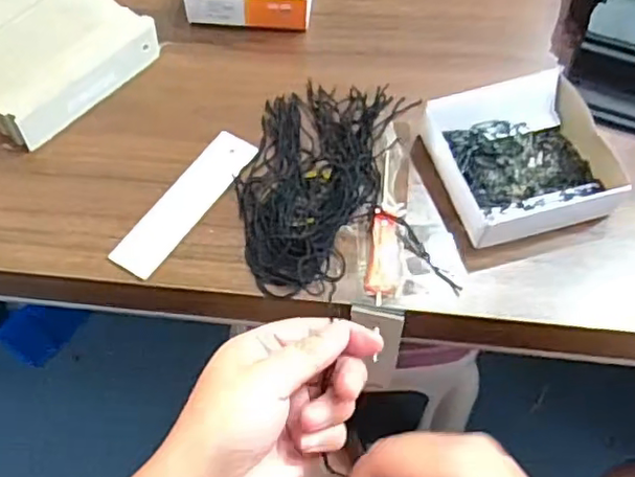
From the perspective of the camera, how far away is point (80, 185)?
44.5 centimetres

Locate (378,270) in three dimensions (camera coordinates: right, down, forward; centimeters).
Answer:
(3.8, 2.2, 40.5)

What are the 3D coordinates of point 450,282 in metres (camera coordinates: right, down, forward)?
(0.083, 0.030, 0.406)

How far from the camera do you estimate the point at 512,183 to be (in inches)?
17.59

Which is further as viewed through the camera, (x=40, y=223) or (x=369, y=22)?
(x=369, y=22)

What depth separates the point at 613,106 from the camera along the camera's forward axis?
495 mm

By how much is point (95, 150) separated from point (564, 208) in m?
0.324

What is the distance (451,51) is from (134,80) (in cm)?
24.4

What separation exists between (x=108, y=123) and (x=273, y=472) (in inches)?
11.59

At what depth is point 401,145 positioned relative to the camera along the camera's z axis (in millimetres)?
462

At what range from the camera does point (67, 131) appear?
469 mm

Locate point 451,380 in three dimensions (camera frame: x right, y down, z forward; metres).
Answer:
(0.164, 0.179, 0.777)

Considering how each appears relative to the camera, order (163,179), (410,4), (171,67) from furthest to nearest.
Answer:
1. (410,4)
2. (171,67)
3. (163,179)

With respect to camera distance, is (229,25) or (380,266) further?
(229,25)

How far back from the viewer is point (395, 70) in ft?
1.659

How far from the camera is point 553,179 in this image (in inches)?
17.75

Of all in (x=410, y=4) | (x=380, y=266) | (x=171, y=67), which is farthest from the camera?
(x=410, y=4)

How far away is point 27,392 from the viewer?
1.090 m

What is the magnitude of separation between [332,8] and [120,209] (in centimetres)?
25.0

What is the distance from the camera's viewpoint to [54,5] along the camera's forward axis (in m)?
0.490

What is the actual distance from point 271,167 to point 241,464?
227 millimetres

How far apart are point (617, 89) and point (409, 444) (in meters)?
0.328

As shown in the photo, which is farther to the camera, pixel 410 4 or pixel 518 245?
pixel 410 4
